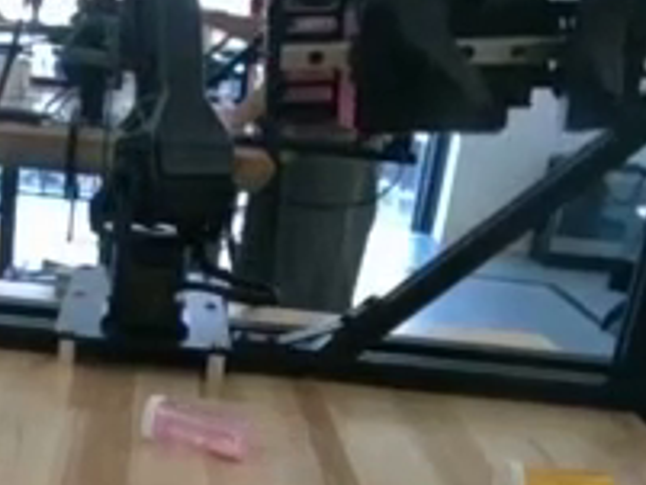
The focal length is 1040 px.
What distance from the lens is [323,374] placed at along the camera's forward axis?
77.2 centimetres

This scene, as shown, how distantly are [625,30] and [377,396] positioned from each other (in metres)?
0.38

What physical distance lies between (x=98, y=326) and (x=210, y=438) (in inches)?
6.36

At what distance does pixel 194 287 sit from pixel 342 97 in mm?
336

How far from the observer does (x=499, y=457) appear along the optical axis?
26.73 inches

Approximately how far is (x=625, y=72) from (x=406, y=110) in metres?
0.08

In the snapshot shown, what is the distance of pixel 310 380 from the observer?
767 mm

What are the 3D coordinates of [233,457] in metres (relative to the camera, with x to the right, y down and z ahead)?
(-0.052, 0.125, 0.604)

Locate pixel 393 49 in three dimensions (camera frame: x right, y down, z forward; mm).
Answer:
(25, -74, 437)

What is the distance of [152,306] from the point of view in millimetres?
746

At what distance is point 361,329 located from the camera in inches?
30.61

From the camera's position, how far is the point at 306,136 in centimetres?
46.8

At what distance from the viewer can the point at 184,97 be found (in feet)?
2.34

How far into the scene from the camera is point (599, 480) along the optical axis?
0.62 metres

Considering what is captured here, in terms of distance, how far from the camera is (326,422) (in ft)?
2.27

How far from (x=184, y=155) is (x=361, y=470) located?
9.46 inches

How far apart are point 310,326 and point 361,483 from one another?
24.9 cm

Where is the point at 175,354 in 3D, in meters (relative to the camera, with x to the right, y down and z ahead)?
(-0.104, 0.079, 0.734)
